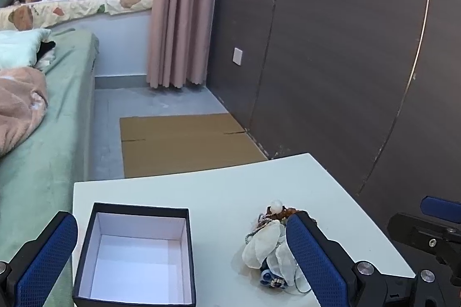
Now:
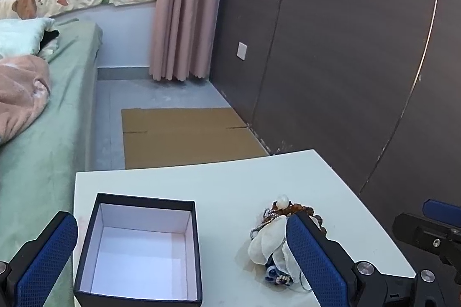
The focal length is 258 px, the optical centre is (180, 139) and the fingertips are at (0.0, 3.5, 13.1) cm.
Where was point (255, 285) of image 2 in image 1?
[250, 289]
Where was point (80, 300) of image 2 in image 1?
[79, 306]
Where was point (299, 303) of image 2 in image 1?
[295, 306]
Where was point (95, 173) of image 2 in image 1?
[92, 183]
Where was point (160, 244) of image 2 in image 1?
[156, 250]
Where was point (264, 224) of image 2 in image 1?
[259, 228]
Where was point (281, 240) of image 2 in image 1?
[275, 244]
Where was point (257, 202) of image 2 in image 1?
[252, 207]
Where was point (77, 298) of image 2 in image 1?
[76, 304]
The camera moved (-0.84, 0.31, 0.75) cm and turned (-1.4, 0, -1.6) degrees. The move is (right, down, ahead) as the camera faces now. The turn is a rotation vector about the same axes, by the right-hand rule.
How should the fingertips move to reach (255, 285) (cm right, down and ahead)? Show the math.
Same point in image 1: (250, 289)
Lens distortion: too large to triangulate
Depth ≈ 24.5 cm
Right of the camera ≈ 8.4 cm
Down from the camera ≈ 16.3 cm
From the fingertips = (right, down, depth) − fingertips = (8.4, 16.3, 24.5) − (0.0, 3.5, 13.1) = (8.4, 12.8, 11.4) cm
Between the fingers? no
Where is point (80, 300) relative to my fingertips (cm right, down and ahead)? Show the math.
Same point in image 1: (79, 306)
Lens distortion: too large to triangulate
Depth ≈ 17.6 cm
Right of the camera ≈ -8.5 cm
Down from the camera ≈ 13.7 cm
From the fingertips = (right, down, depth) − fingertips = (-8.5, 13.7, 17.6) − (0.0, 3.5, 13.1) = (-8.5, 10.2, 4.5) cm
Between the fingers? no
